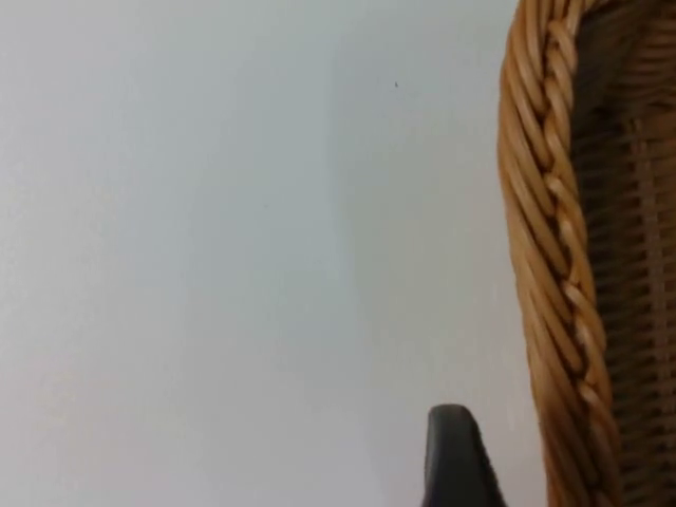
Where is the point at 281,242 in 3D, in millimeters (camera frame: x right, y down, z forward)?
(-19, -7, 206)

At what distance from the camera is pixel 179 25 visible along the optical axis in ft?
0.678

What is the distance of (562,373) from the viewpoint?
140mm

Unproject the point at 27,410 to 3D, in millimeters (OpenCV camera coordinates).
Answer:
(-93, 43, 194)

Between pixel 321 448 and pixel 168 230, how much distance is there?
0.083 m

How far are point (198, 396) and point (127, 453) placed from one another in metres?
0.026

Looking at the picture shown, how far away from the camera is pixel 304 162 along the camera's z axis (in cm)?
20.9

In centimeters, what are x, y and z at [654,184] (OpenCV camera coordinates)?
(9.6, -2.5, 20.2)

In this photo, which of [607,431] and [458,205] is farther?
[458,205]

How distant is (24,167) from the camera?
198 mm

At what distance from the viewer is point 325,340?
0.206m

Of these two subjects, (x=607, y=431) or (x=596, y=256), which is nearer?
(x=607, y=431)

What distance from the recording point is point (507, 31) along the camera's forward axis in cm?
21.8

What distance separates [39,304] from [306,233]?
8.3 centimetres

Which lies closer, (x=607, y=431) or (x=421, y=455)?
(x=607, y=431)

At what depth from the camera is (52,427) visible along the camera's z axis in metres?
0.195

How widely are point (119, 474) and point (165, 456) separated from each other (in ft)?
0.046

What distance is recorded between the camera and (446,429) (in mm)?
106

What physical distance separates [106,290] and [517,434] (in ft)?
0.450

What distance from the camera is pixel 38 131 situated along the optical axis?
0.199m

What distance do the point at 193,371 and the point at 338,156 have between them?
82 mm
